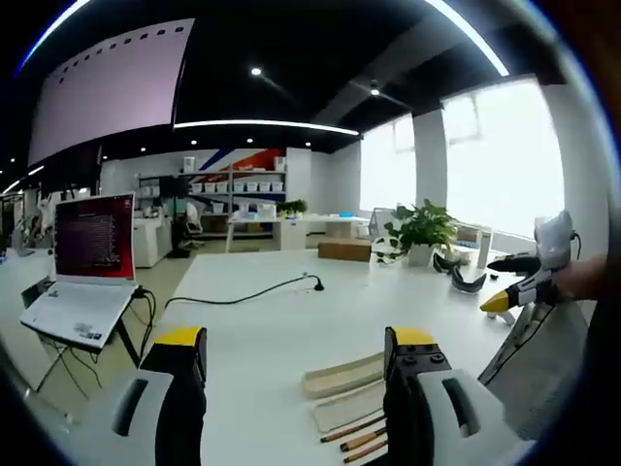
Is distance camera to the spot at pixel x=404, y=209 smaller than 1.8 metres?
Yes.

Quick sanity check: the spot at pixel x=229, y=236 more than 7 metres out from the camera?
No.

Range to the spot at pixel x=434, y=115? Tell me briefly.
The spot at pixel x=434, y=115 lies at roughly 2.41 metres from the camera.

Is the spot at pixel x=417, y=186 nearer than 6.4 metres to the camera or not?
Yes.

